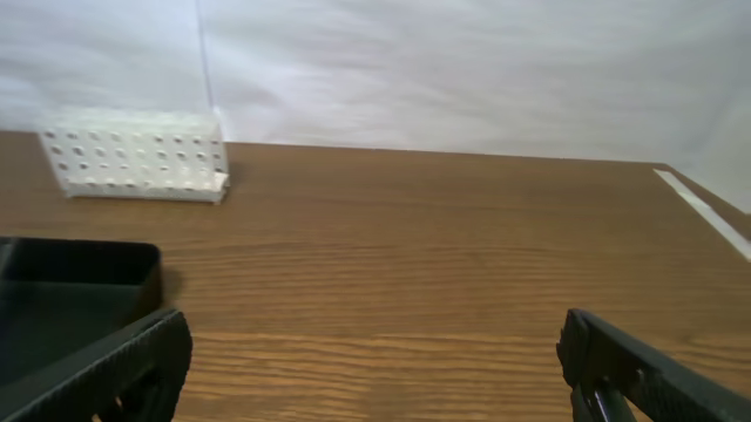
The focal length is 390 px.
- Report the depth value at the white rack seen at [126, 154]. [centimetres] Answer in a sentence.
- The camera sees the white rack seen at [126, 154] at a depth of 42.5 centimetres.
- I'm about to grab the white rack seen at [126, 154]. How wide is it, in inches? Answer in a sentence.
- Side to side, the width of the white rack seen at [126, 154] is about 3.9 inches.
